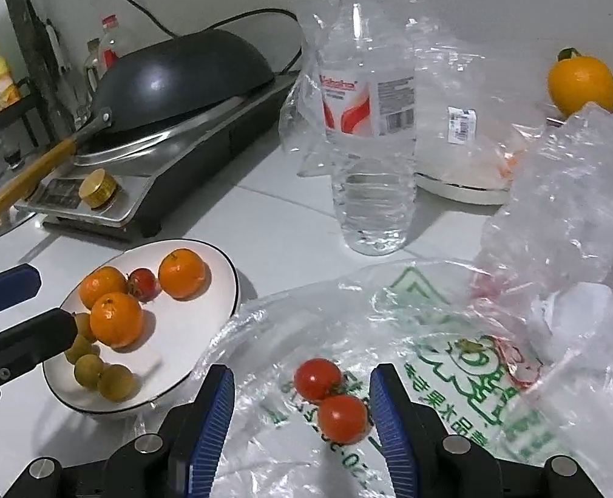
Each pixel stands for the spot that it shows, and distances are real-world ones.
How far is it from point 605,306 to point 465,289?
0.09 m

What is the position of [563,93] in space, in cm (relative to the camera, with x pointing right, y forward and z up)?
(30.9, 34.5, 19.3)

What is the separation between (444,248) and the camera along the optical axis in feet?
1.03

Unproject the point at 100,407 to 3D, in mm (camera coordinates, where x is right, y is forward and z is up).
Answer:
(-140, 209, -105)

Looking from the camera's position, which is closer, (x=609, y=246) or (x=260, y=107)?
(x=609, y=246)

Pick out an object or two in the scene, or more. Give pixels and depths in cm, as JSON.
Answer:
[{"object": "plate", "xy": [219, 266], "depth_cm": 30.0}, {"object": "printed bag", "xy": [459, 363], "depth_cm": 22.2}]

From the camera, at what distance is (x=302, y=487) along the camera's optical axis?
0.18 metres

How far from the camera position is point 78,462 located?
0.20 m

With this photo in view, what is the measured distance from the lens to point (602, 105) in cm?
31.5

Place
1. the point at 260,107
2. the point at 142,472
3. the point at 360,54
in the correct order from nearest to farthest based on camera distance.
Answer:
the point at 142,472
the point at 360,54
the point at 260,107

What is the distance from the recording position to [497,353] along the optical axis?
0.722 feet

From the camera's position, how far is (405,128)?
9.91 inches

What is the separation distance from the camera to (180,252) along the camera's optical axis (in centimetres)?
29.4

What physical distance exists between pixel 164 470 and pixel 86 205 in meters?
0.37

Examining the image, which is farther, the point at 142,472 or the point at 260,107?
the point at 260,107

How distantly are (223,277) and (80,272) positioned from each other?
0.21 m

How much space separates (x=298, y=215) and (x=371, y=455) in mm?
254

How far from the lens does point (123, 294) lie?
0.27 m
